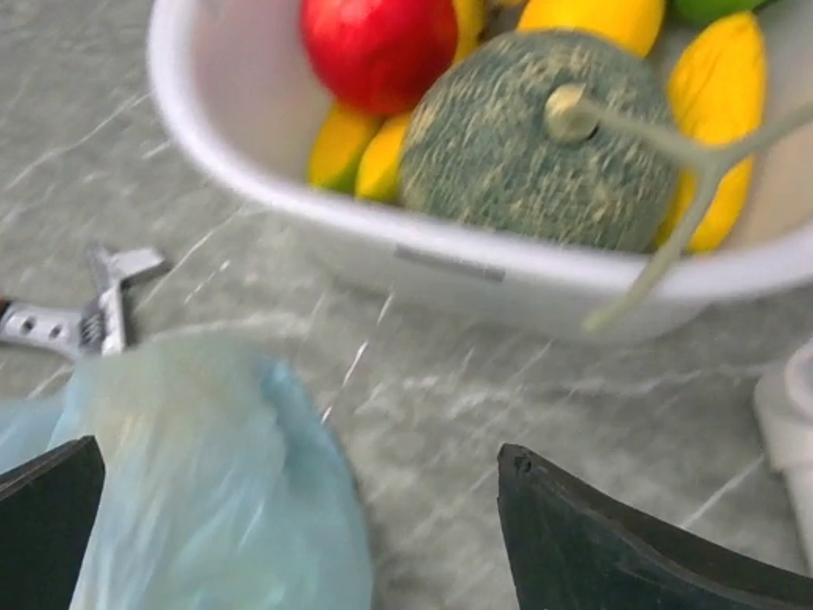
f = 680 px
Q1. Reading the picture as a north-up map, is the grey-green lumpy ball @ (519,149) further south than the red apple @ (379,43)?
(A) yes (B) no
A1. A

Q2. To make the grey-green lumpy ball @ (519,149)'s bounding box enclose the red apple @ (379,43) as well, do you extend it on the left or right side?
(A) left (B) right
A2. A

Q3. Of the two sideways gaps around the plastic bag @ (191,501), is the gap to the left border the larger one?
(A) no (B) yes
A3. A

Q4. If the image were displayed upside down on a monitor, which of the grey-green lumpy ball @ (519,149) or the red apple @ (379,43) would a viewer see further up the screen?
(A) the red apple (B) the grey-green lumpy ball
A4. B

